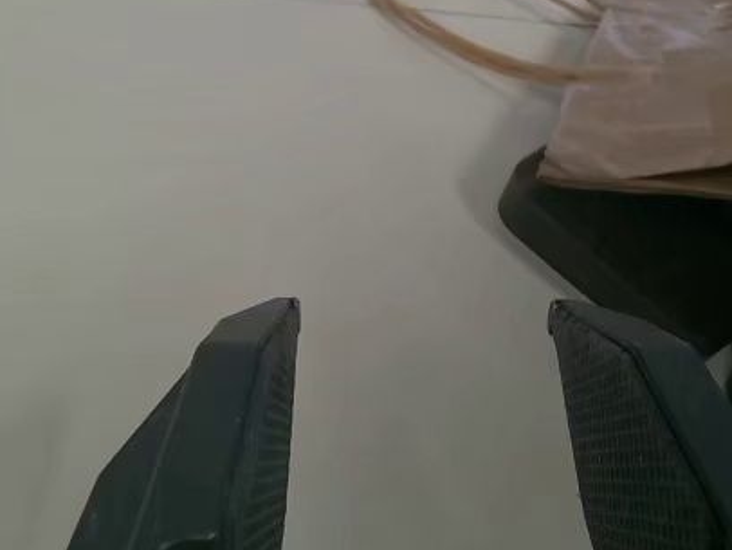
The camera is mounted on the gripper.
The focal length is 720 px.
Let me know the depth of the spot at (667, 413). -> approximately 7 centimetres
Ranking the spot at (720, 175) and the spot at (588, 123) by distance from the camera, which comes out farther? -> the spot at (588, 123)
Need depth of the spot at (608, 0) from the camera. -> approximately 36 centimetres
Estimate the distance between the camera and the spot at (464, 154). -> approximately 25 centimetres
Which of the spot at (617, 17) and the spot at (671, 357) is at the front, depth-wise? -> the spot at (671, 357)
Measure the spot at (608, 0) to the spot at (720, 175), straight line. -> approximately 20 centimetres
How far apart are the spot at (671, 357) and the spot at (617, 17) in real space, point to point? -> approximately 27 centimetres
